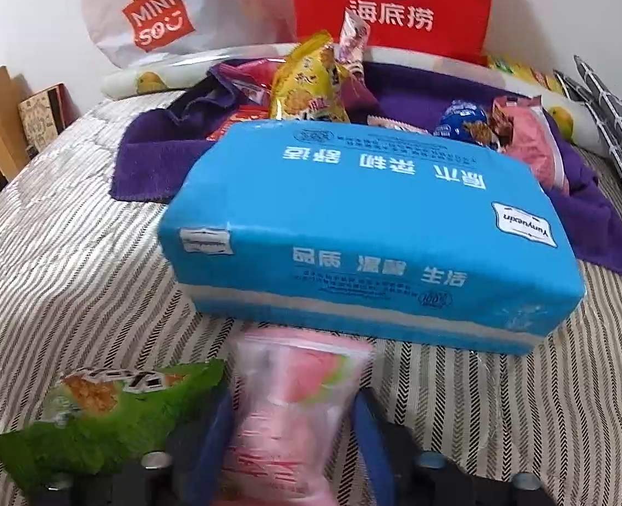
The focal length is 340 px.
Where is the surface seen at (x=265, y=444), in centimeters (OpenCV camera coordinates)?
(-1.3, 5.4, 8.4)

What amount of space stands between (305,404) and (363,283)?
0.044 m

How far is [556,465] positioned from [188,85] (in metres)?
0.483

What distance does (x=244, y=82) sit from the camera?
24.3 centimetres

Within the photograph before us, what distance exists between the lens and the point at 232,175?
12.2 cm

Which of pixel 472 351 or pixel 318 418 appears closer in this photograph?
pixel 318 418

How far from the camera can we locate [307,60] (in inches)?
7.19

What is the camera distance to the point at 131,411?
0.276 feet

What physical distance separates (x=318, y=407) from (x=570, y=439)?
0.121m

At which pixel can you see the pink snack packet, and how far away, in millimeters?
(292, 423), 89 millimeters

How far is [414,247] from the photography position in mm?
99

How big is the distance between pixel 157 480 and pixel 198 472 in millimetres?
10

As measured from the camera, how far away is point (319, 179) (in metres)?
0.118

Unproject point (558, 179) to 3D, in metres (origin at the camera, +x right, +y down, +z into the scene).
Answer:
(0.149, -0.051, 0.162)

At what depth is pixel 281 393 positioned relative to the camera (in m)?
0.094

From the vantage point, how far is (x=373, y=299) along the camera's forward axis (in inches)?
4.63

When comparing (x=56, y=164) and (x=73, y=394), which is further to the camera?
(x=56, y=164)
